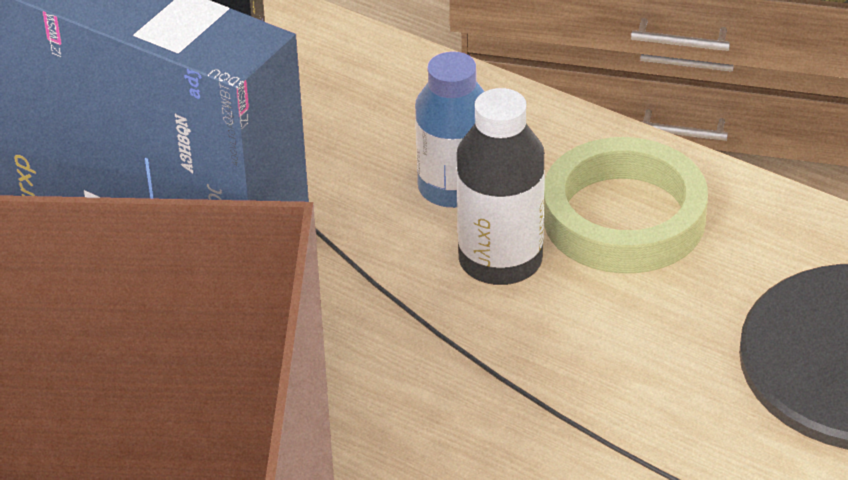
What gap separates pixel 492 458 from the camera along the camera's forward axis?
128.2 centimetres

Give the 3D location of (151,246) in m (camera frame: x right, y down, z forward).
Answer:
(-0.137, 0.003, 1.136)

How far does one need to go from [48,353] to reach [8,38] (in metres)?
0.168

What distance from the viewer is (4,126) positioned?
1.209 meters

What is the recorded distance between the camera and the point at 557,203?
4.610ft

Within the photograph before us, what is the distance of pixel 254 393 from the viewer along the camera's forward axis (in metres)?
1.205

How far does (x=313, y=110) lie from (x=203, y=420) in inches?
13.82

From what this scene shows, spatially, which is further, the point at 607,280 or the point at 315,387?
the point at 607,280

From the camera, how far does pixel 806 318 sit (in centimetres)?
134.0

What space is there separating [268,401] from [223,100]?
0.194m

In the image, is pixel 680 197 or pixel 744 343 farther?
pixel 680 197

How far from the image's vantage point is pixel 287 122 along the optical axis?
113.5 centimetres

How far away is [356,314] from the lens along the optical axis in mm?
1371

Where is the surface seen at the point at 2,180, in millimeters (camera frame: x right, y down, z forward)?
(-232, -33, 1242)

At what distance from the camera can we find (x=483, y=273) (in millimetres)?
1384

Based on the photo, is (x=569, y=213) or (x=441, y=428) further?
(x=569, y=213)

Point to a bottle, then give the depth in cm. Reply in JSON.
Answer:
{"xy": [444, 124], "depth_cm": 139.6}

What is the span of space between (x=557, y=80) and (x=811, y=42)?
1.236 ft
